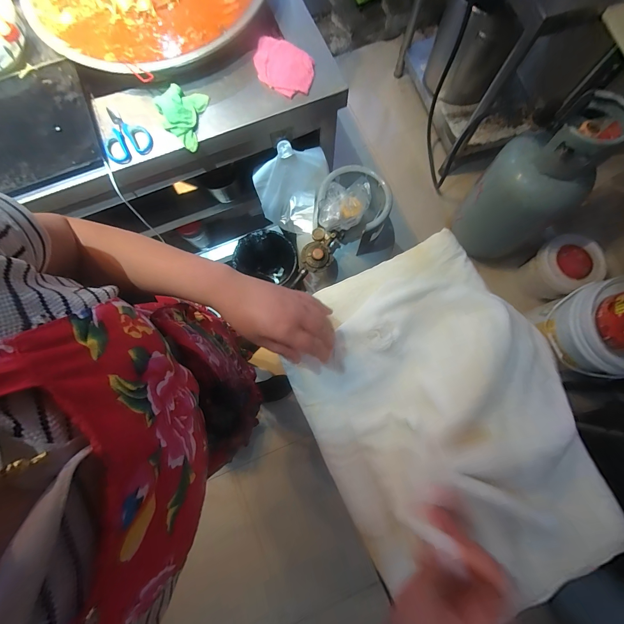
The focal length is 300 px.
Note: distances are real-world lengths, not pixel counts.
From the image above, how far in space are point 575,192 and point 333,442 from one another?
1.13 m

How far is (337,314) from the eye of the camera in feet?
1.56

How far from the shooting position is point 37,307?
0.654 feet

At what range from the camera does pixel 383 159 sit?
1917 millimetres

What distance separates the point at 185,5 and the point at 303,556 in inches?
74.97

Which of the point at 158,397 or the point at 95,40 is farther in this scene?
the point at 95,40

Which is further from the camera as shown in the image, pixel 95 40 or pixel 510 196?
pixel 510 196

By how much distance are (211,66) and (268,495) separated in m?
1.52

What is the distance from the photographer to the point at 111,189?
2.304 feet

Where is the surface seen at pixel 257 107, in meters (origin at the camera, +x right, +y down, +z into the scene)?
(-0.125, -0.470, 0.689)

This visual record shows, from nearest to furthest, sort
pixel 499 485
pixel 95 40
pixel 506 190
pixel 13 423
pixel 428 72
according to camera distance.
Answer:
pixel 13 423 < pixel 499 485 < pixel 95 40 < pixel 506 190 < pixel 428 72

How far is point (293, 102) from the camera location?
2.275 ft

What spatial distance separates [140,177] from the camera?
70.4 centimetres

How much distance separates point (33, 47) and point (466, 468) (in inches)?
47.14

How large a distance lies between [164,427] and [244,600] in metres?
1.56

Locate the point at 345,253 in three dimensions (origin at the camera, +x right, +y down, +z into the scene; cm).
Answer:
(10.1, -17.4, 89.7)

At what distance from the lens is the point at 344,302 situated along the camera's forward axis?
0.48m

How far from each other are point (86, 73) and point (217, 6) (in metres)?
0.34

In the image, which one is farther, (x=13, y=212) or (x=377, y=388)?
(x=377, y=388)

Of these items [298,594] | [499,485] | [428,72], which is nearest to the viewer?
[499,485]

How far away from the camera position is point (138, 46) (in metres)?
0.68

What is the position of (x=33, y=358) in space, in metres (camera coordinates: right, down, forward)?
(-0.168, 0.028, 0.180)

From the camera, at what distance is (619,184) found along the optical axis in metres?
1.25
